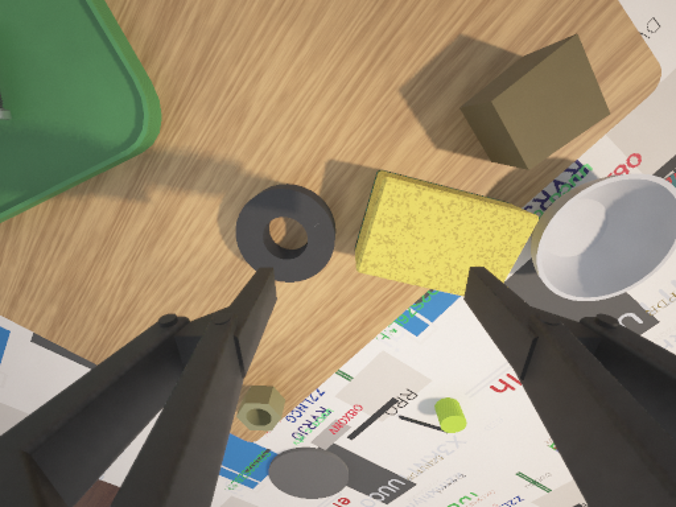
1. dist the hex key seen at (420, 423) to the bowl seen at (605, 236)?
238mm
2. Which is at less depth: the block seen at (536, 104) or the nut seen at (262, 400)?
The block
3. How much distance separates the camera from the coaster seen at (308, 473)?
334mm
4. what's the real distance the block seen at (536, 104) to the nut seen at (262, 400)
302mm
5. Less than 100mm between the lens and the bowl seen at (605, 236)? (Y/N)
N
